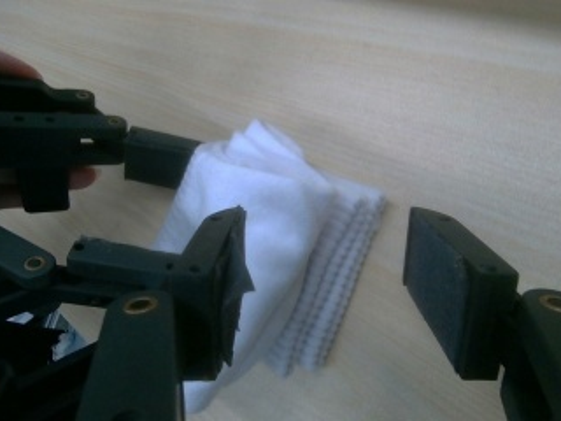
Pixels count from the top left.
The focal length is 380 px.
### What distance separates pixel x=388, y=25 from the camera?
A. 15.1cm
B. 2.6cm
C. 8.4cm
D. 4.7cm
A

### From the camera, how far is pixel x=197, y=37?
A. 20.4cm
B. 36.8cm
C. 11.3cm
A

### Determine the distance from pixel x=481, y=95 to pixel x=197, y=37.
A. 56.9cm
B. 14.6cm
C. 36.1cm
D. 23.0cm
B

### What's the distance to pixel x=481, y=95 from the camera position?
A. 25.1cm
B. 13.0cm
B

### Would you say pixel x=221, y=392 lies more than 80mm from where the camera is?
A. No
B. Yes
B

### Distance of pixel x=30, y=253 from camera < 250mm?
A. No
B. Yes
B

